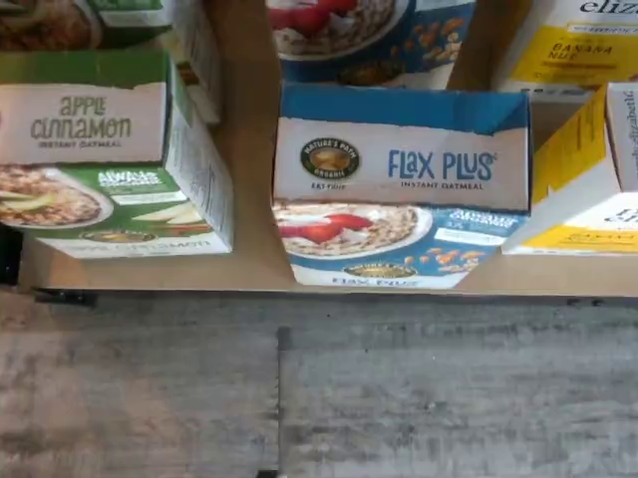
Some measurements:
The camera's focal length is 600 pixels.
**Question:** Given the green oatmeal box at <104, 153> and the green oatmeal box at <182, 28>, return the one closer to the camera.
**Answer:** the green oatmeal box at <104, 153>

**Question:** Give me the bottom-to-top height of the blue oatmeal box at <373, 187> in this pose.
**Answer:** about 20.2 centimeters

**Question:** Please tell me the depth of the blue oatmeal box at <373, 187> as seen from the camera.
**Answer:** about 29.1 centimeters

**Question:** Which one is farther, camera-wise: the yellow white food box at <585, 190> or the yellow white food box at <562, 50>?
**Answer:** the yellow white food box at <562, 50>

